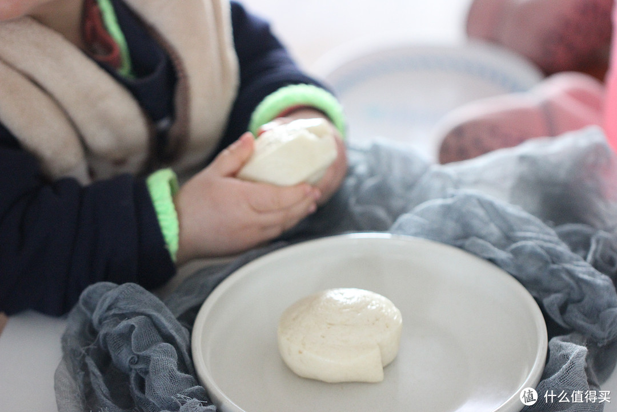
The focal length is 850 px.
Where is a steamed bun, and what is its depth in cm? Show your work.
Pixel: (340, 336)
Edges: (279, 340), (400, 331)
Size in pixels = √((400 - 279)² + (340 - 331)²) = 121 px
Actual size ≈ 6.1 cm
Depth = focal length × actual size / size in pixels = 850 × 6.1 / 121 = 42.9 cm
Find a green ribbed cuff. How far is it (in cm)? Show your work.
Pixel: (298, 99)
Edges: (255, 109), (340, 103)
Size in pixels = √((340 - 255)² + (109 - 103)²) = 85 px
Actual size ≈ 5.9 cm
Depth = focal length × actual size / size in pixels = 850 × 5.9 / 85 = 59.0 cm
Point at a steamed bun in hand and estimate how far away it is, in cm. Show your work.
Pixel: (292, 153)
Edges: (237, 175), (333, 137)
Size in pixels = √((333 - 237)² + (175 - 137)²) = 103 px
Actual size ≈ 6.2 cm
Depth = focal length × actual size / size in pixels = 850 × 6.2 / 103 = 51.2 cm
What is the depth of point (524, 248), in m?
0.46
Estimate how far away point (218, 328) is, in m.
0.45
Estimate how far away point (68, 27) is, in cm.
57.6
